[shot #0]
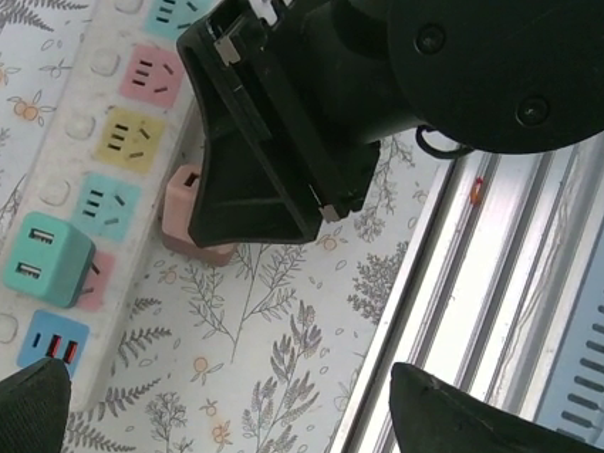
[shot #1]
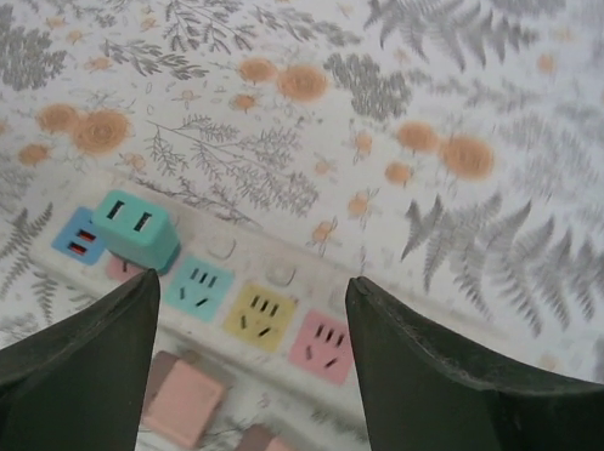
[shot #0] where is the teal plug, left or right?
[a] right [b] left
[b] left
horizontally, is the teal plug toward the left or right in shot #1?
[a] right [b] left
[b] left
